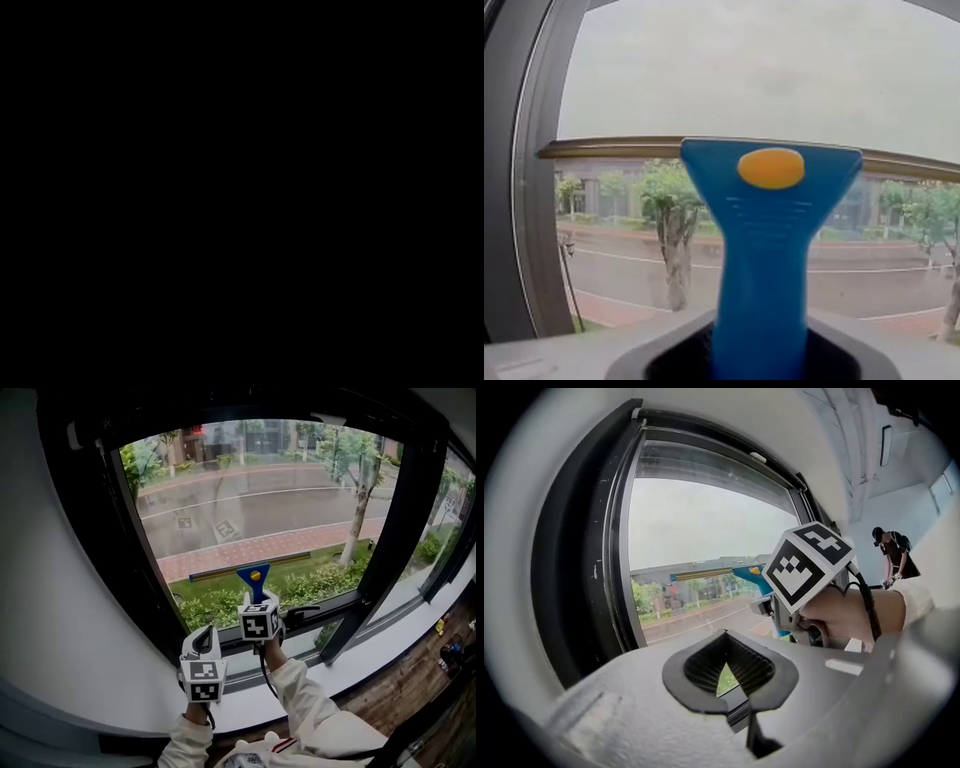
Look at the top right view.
Question: How far away does the handle located at x=764, y=297 sit from the point where this was shot, in millimetres?
Answer: 73

Question: the depth at the surface at x=700, y=177, in millimetres?
Answer: 97

Question: How far off is the surface at x=764, y=348 from the surface at x=700, y=177, in millimetres?
Answer: 75

Question: Has the surface at x=709, y=159 got more than 200 millimeters of space between it and the camera? True or false?
Answer: false

Question: Range to the surface at x=764, y=348, in millimetres?
Answer: 65

Question: The surface at x=782, y=241 closer than 160 millimeters to the lens? True or false?
Answer: true

Question: How far is the surface at x=767, y=342 from where the picture was taken, in millimetres?
Answer: 65

